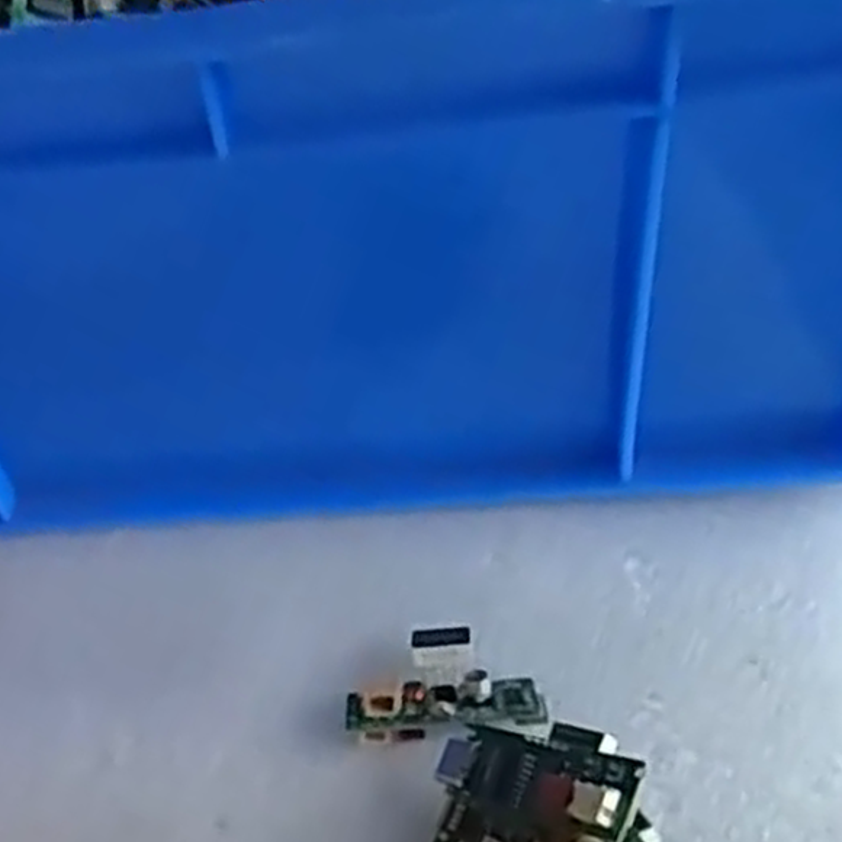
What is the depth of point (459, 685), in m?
0.220
